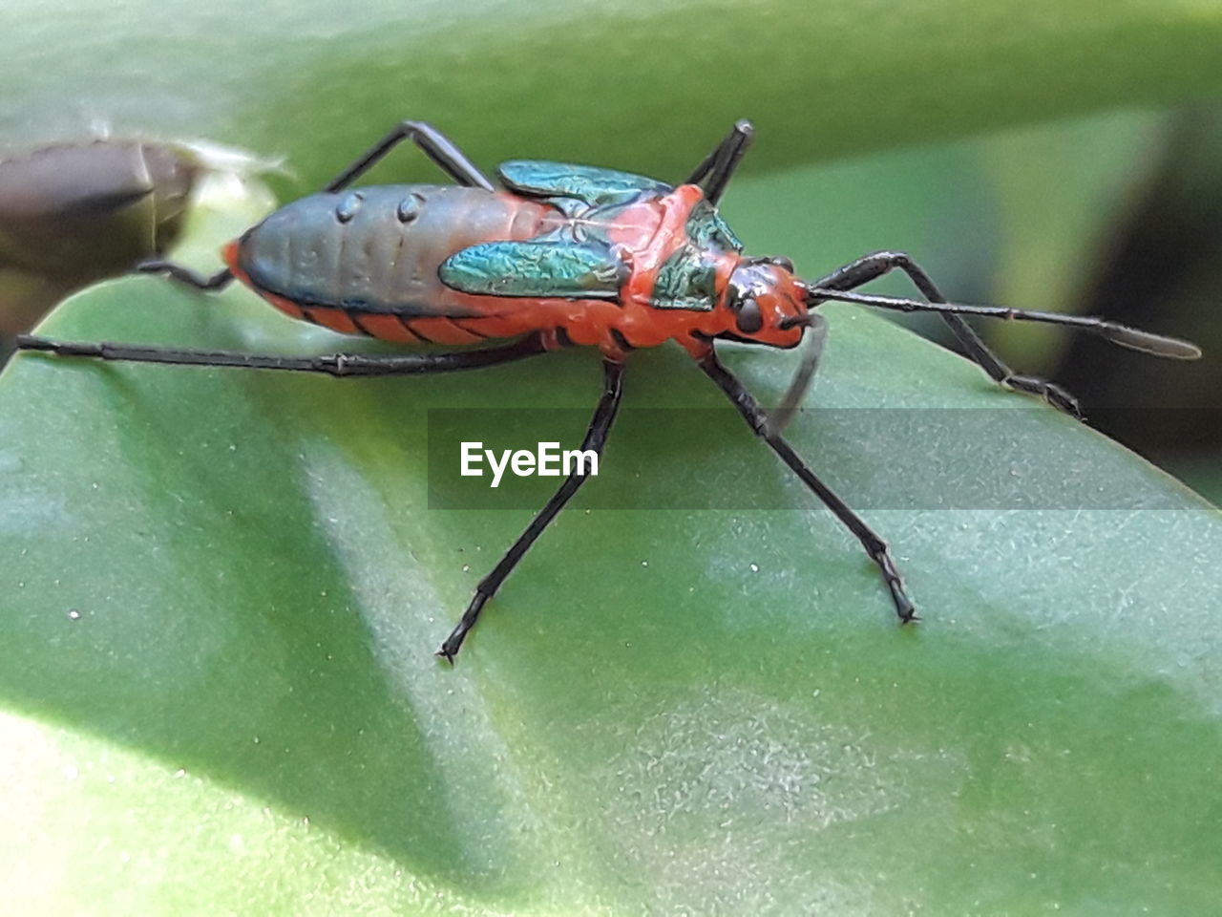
[INFO] the insect seen at (566, 292) estimated length: 3.0 centimetres
[INFO] range to the insect seen at (566, 292): 4.4 centimetres
[INFO] the insect seen at (566, 292) breadth: 1.3 centimetres
